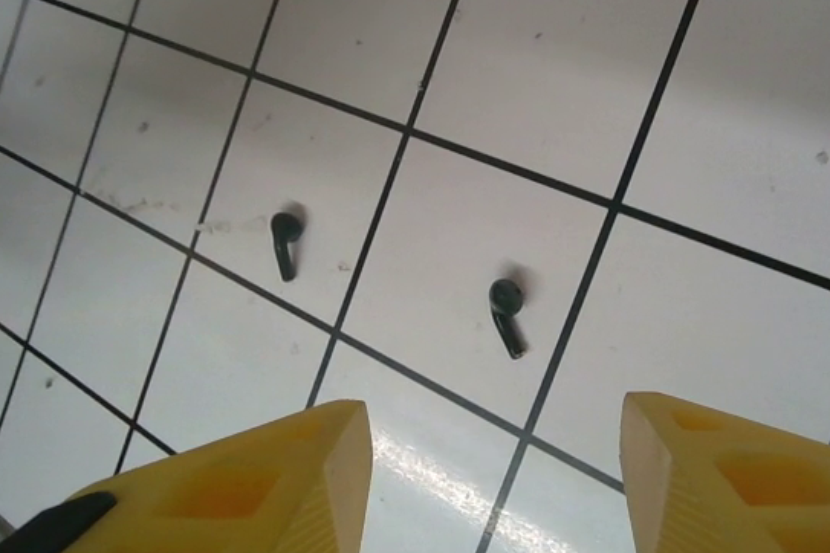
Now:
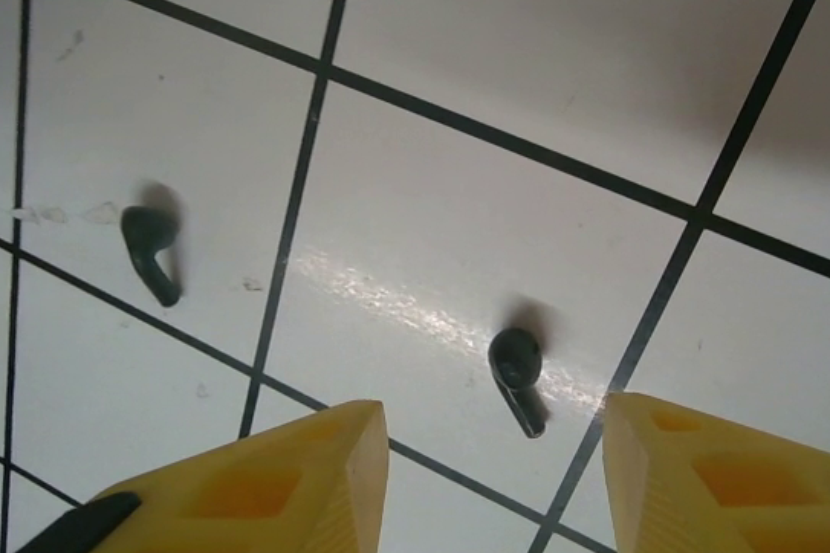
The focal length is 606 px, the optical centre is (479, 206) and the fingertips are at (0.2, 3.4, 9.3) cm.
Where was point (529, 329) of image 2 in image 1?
[514, 281]
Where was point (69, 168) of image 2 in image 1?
[241, 195]
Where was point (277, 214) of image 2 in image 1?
[367, 218]
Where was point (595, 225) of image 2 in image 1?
[555, 214]
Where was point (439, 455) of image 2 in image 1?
[452, 385]
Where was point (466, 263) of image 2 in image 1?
[479, 242]
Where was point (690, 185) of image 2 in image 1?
[608, 186]
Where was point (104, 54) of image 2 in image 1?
[281, 126]
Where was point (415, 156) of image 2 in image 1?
[454, 178]
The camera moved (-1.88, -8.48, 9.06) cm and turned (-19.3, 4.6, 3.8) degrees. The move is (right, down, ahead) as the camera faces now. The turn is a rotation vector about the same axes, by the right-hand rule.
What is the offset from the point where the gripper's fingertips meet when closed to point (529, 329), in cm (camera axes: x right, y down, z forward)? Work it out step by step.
Match in image 1: (514, 281)
Lens distortion: small
Without the rotation = (514, 281) rotated by (19.3, -4.6, -3.8) degrees = (463, 74)
Parallax in y = 74 - 329 = -255 px
Pixels from centre = 74 - 206 = -132 px
Depth = (focal length * move down - pixels from centre * move ahead) / parallax = (606 * (-8.48) - (-132) * 9.06) / (-255) = (-5138.88 - (-1195.92)) / (-255) = -3942.96 / (-255) = 15.5 cm
Right of the camera = (x - centre x) * depth / focal length = (529 - 479) * 15.5 / 606 = 1.3 cm
Down from the camera = (y - centre y) * depth / focal length = (329 - 206) * 15.5 / 606 = 3.1 cm
From the fingertips = (right, down, depth) - fingertips = (1.3, 3.1, 15.5) - (0.2, 3.4, 9.3) = (1.1, -0.3, 6.2) cm
Would the fingertips close on that exact spot? no
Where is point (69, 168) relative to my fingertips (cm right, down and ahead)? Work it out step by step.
Match in image 1: (241, 195)
Lens distortion: small
Without the rotation = (241, 195) rotated by (19.3, -4.6, -3.8) degrees = (158, -3)
Parallax in y = -3 - 168 = -171 px
Pixels from centre = -3 - 206 = -209 px
Depth = (focal length * move down - pixels from centre * move ahead) / parallax = (606 * (-8.48) - (-209) * 9.06) / (-171) = (-5138.88 - (-1893.54)) / (-171) = -3245.34 / (-171) = 19.0 cm
Right of the camera = (x - centre x) * depth / focal length = (69 - 479) * 19.0 / 606 = -12.9 cm
Down from the camera = (y - centre y) * depth / focal length = (168 - 206) * 19.0 / 606 = -1.2 cm
From the fingertips = (right, down, depth) - fingertips = (-12.9, -1.2, 19.0) - (0.2, 3.4, 9.3) = (-13.1, -4.6, 9.7) cm
Would the fingertips close on that exact spot? no
